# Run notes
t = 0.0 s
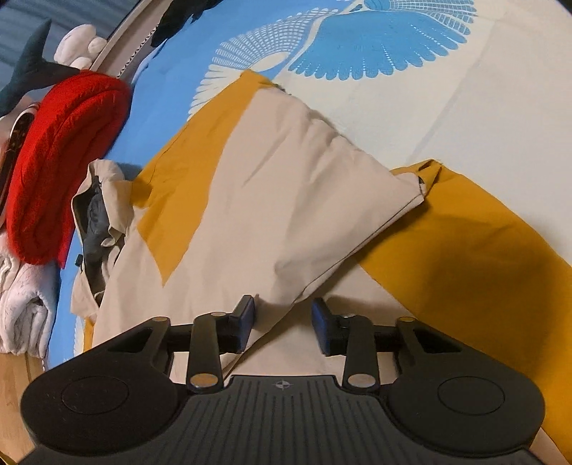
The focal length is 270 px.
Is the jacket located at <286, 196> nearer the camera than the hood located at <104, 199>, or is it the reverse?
the jacket
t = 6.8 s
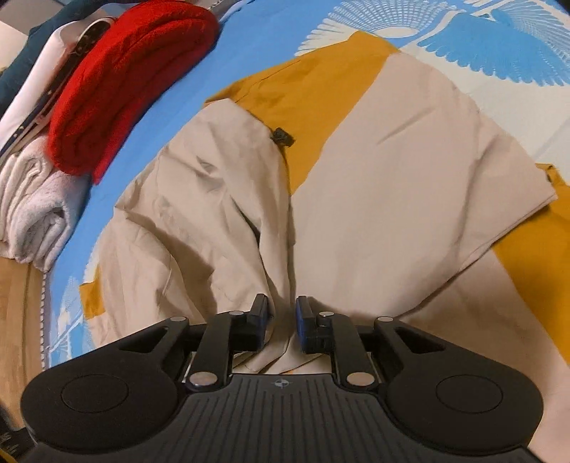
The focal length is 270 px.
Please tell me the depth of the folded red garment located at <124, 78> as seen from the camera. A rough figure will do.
47 cm
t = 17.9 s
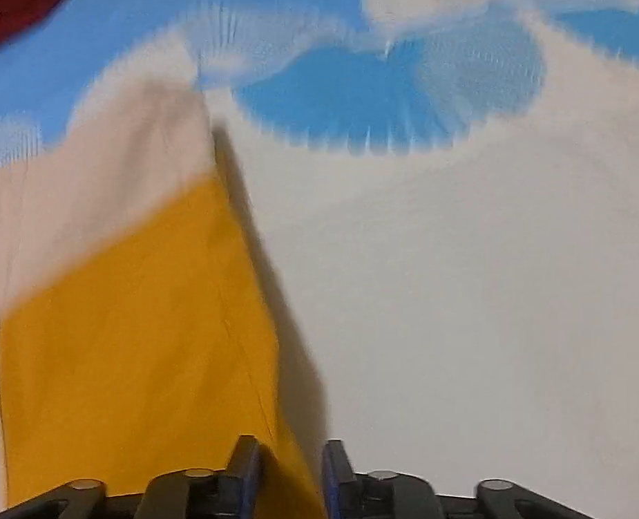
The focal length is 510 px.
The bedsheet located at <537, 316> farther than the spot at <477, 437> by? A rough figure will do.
3 cm
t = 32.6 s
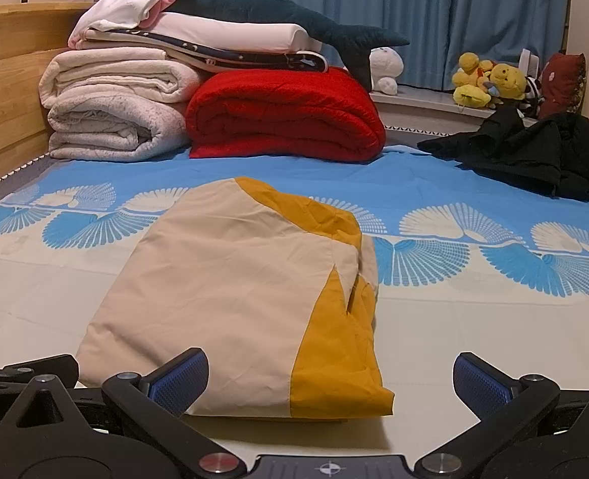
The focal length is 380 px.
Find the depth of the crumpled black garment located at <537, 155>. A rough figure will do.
96 cm
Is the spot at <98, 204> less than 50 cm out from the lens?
nope
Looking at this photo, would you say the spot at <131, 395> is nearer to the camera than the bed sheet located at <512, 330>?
yep
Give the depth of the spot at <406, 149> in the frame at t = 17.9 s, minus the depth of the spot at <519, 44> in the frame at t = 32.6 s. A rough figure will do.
-144 cm
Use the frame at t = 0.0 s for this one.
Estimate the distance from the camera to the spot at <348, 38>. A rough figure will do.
21 cm
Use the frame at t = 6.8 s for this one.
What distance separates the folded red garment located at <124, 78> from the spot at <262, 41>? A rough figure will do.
35 cm
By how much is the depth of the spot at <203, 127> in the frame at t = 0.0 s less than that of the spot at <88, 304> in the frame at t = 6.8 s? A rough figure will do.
5 cm
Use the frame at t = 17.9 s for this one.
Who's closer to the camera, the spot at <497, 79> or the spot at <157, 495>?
the spot at <157, 495>
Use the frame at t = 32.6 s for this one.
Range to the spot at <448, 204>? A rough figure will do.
81 cm
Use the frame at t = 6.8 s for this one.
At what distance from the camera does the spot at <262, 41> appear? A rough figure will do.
38 cm
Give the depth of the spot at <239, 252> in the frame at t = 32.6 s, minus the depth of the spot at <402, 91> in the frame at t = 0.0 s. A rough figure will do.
28 cm
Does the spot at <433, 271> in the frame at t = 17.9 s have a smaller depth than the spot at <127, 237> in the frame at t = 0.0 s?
yep
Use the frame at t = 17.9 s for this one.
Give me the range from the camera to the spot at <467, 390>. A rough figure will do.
21 cm
